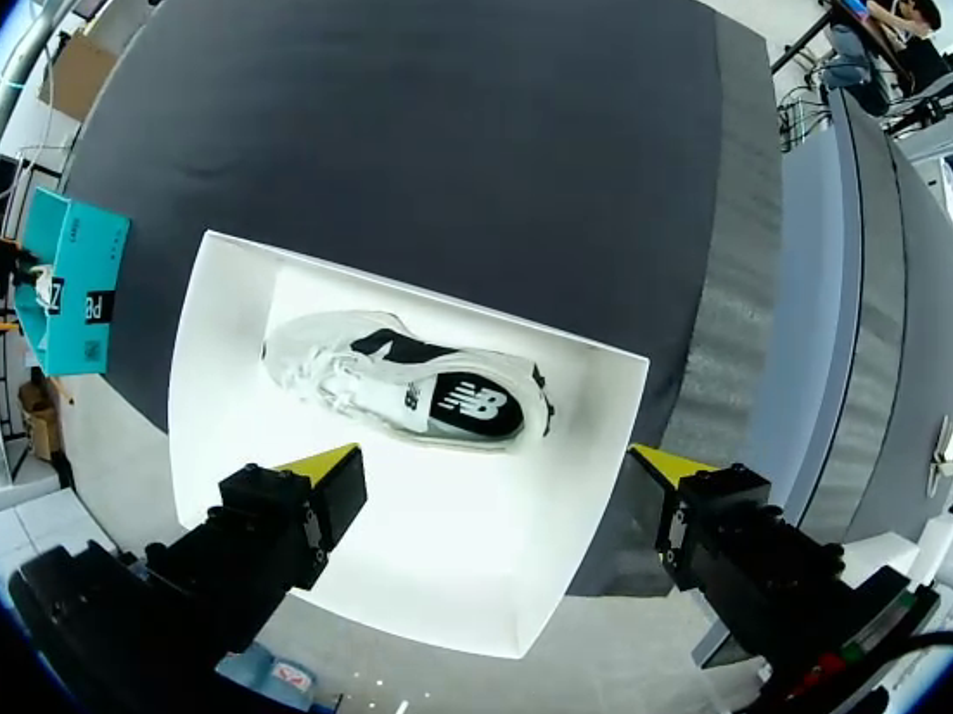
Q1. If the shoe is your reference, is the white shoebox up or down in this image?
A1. down

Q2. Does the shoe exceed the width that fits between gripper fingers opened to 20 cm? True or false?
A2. false

